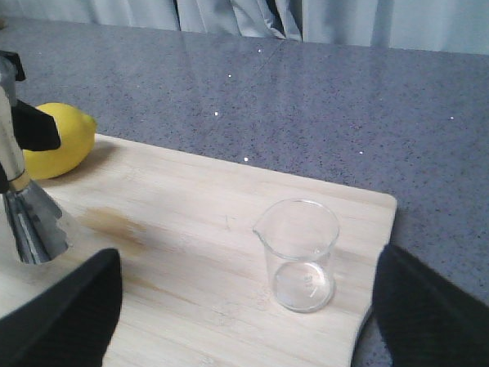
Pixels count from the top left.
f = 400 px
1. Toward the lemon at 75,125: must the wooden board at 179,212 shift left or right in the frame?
Left.
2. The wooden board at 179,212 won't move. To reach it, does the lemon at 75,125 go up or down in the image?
Down.
